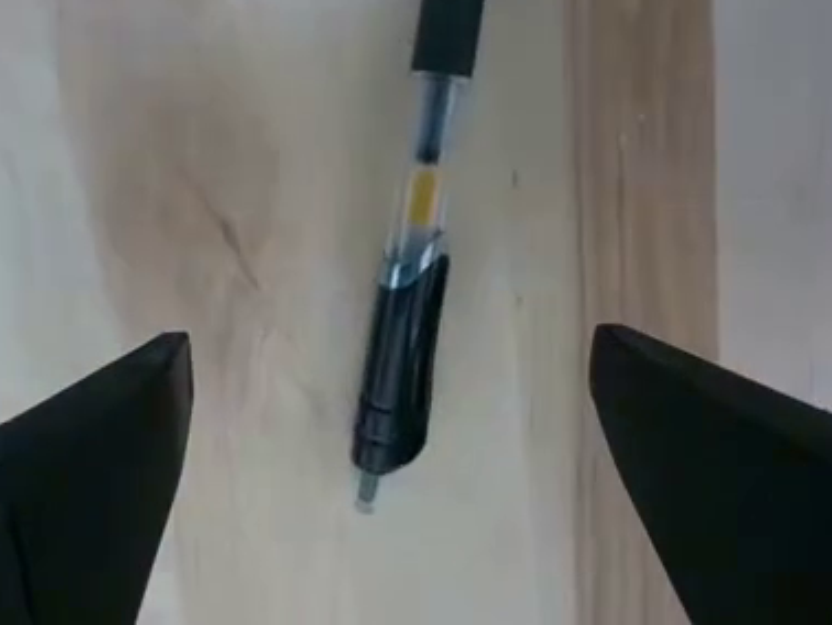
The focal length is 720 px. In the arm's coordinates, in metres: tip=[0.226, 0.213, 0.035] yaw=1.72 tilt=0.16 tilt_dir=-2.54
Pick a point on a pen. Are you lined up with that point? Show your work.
Pen: pixel (395, 401)
Going straight down, the gripper lands at: (385, 287)
Offset right in the image ≈ 0.003 m
Offset up in the image ≈ -0.024 m
Image right, in the arm's axes = (cos(yaw), sin(yaw)) = (cos(1.72), sin(1.72)) = (-0.149, 0.989)
Image up, in the arm's axes = (-sin(yaw), cos(yaw)) = (-0.989, -0.149)
Move = offset right × image right + offset up × image up = 0.003 × (-0.149, 0.989) + (-0.024) × (-0.989, -0.149) = (0.023, 0.007) m
Target = tip + move = (0.226, 0.213) + (0.023, 0.007) = (0.249, 0.220) m
Distance to move = √(0.023² + 0.007²) = 0.024 m
Lined up (within 0.02 m)? 0.024 ≥ 0.02, so no
